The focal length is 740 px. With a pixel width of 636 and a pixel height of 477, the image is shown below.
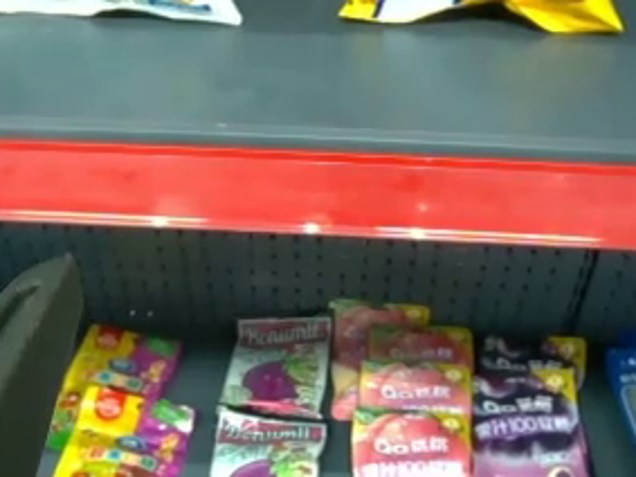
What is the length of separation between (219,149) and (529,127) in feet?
0.500

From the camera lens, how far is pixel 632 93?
16.00 inches

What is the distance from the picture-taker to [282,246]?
77.4 cm

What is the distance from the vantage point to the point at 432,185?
35.2 centimetres

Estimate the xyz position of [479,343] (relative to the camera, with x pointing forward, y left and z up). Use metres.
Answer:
(0.806, -0.178, -0.117)

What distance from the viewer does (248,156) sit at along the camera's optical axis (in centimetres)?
35.2

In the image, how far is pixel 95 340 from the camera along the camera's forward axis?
2.573 ft

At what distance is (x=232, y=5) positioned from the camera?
1.602 feet

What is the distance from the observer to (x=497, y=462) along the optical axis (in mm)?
672

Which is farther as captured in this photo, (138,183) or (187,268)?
(187,268)

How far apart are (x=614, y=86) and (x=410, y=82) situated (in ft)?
0.371

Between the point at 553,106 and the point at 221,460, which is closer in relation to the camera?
the point at 553,106

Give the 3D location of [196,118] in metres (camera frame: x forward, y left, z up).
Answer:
(0.373, 0.061, 0.059)

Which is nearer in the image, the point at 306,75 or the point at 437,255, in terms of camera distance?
the point at 306,75

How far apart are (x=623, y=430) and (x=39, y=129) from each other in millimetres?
612

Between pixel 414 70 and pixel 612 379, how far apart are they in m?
0.470

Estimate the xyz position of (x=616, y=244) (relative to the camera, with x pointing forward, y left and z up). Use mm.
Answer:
(358, -145, -3)

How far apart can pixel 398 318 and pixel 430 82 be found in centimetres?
42.3

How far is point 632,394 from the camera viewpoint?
2.348 feet

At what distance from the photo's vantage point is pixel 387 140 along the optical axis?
354 mm

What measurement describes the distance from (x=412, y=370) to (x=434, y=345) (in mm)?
45
